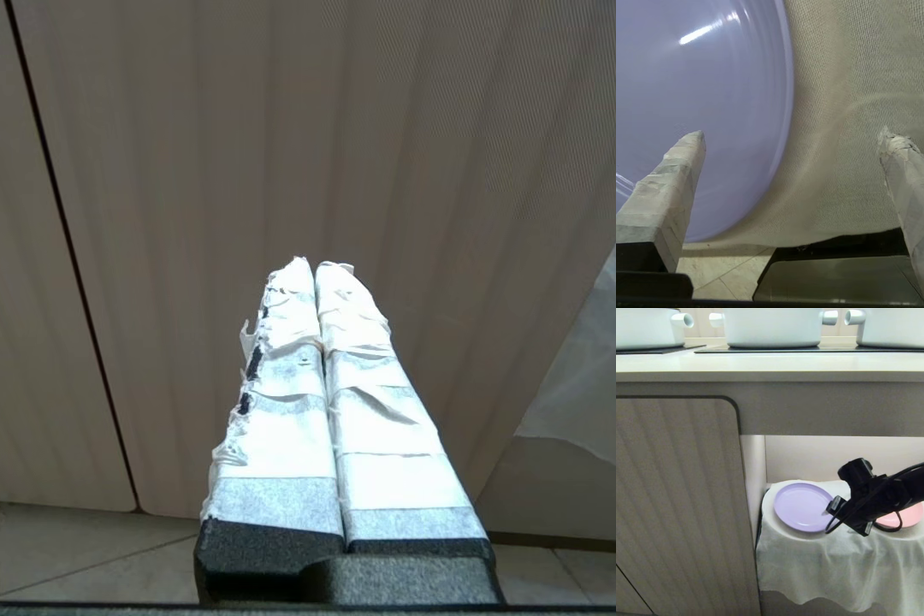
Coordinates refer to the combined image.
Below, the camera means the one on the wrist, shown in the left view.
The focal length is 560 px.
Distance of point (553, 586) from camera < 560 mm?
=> no
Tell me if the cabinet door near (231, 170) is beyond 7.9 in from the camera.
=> yes
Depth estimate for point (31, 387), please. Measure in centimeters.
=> roughly 54.4 cm
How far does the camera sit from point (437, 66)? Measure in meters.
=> roughly 0.347 m
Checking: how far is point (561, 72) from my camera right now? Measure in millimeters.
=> roughly 350 mm
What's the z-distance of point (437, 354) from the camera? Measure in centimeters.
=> roughly 51.2 cm
